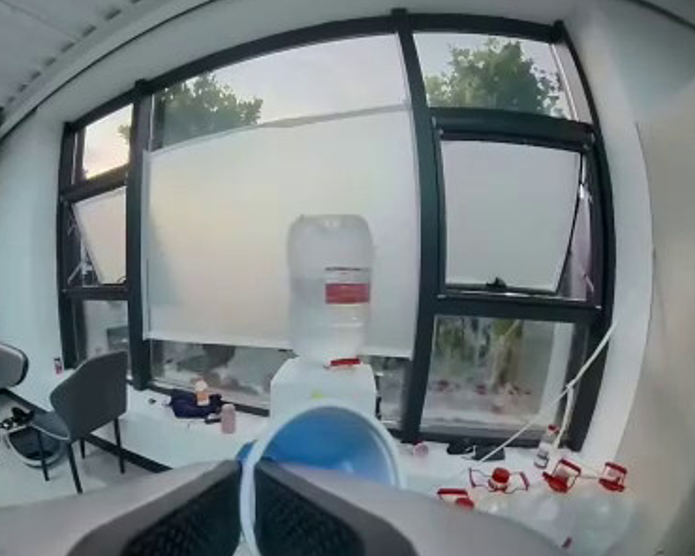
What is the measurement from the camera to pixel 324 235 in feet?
2.606

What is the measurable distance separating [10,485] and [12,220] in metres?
2.062

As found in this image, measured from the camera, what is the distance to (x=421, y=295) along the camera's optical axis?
4.309 ft

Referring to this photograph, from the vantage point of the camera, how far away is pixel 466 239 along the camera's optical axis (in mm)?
1434

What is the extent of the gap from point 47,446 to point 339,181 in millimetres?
2317

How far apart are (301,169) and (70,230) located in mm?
1912

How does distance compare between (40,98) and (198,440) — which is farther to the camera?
(40,98)

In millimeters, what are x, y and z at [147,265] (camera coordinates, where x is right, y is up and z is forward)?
(-1241, 115, 1498)

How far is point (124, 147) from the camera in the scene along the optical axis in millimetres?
1548

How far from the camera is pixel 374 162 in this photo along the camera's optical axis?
1.423 meters

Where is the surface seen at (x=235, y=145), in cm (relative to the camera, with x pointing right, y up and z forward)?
(-58.3, 77.3, 147.4)

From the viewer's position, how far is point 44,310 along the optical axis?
4.338ft

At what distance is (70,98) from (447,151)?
253.3cm

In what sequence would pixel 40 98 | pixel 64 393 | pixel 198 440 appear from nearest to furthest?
1. pixel 64 393
2. pixel 198 440
3. pixel 40 98

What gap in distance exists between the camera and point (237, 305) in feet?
4.775

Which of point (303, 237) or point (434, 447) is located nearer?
point (303, 237)

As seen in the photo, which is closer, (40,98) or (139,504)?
(139,504)

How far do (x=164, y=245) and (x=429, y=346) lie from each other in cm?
157.6

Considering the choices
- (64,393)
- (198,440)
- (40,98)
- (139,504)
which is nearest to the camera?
(139,504)

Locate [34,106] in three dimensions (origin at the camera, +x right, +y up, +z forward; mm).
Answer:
(-2291, 1573, 1232)

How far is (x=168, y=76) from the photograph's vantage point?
1497 millimetres

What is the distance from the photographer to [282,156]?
1.455 m

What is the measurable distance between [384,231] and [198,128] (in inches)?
49.74
